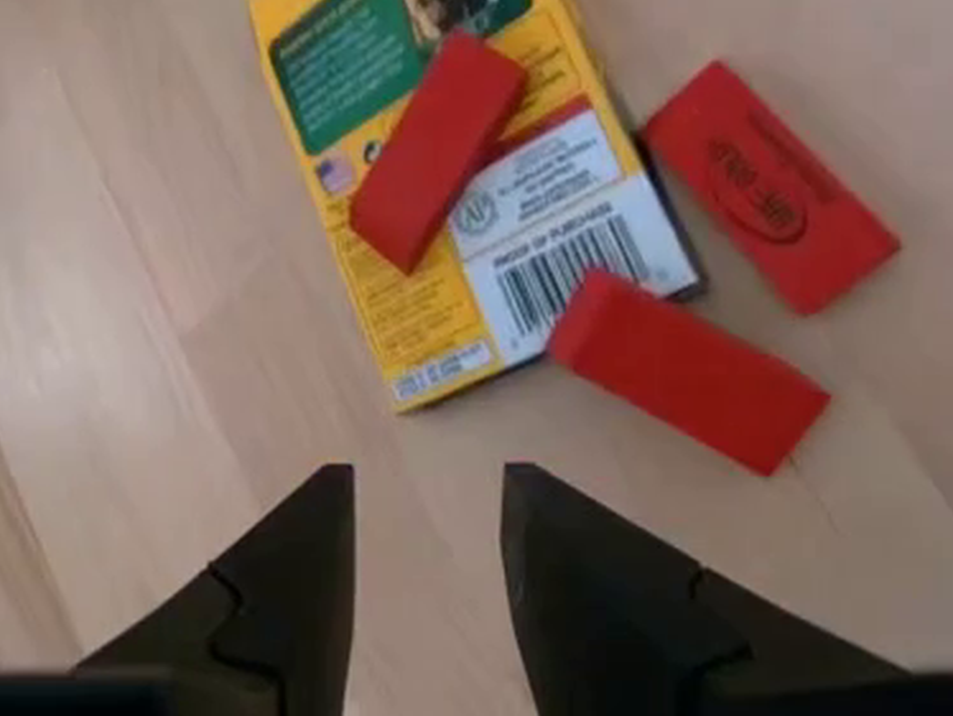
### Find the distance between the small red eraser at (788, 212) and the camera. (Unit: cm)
15.0 centimetres.

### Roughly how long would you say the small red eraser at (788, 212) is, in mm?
49 millimetres.

